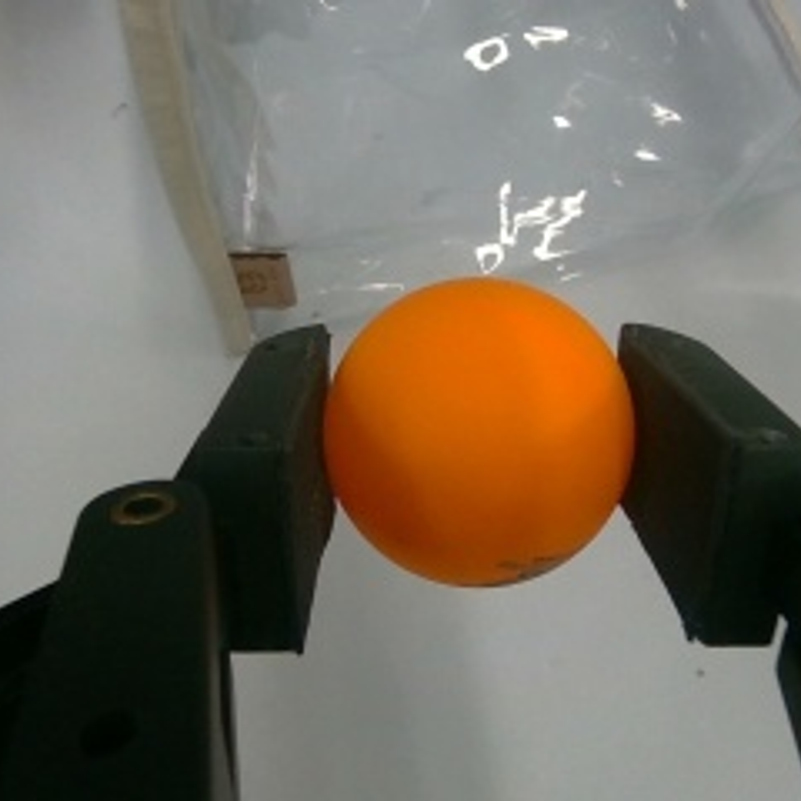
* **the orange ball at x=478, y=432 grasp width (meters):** 0.042
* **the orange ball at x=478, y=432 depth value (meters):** 0.088
